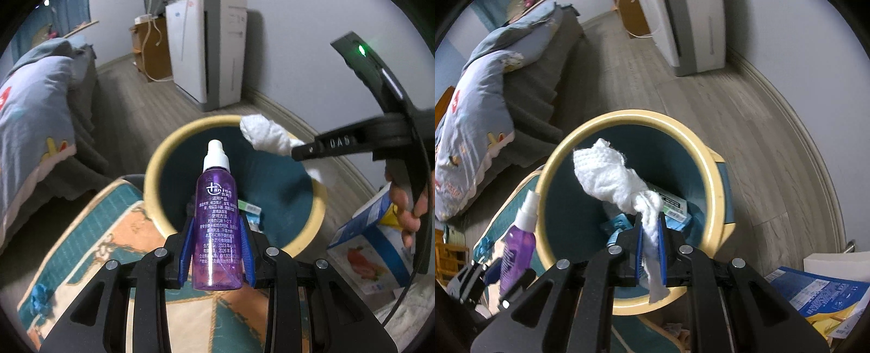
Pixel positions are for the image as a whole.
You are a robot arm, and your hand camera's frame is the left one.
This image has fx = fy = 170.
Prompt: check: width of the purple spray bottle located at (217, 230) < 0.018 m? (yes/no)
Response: no

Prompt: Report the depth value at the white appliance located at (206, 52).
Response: approximately 52.6 cm

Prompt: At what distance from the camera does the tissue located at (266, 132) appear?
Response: approximately 18.1 cm

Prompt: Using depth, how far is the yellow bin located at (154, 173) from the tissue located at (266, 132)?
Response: approximately 15.6 cm

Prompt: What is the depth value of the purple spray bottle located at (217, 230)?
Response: approximately 9.6 cm

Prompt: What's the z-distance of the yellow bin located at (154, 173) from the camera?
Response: approximately 22.2 cm

